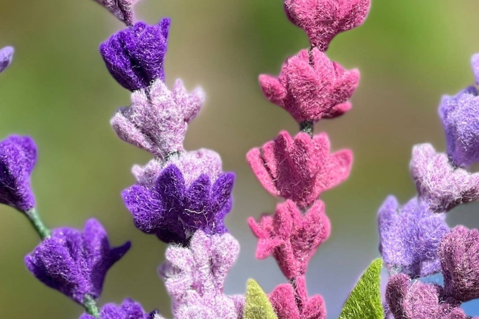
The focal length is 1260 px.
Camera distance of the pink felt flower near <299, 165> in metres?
0.232 m
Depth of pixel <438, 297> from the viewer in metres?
0.229 m
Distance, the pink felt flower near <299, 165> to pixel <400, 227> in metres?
0.022 m
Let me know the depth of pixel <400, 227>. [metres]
0.235 m
